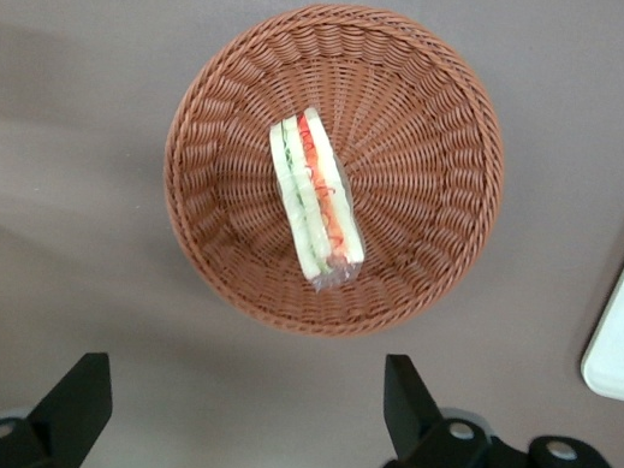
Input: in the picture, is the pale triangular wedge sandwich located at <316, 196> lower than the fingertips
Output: No.
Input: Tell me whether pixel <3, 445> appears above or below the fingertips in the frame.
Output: Below.
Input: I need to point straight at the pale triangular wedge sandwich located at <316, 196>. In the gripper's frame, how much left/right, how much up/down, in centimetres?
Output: Right: 3.8 cm, then up: 2.8 cm.
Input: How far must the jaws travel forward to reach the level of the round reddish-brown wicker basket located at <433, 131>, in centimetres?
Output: 28.5 cm.
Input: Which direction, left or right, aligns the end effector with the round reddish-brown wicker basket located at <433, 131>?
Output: Right.
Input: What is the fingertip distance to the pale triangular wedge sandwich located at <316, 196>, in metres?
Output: 0.219 m.
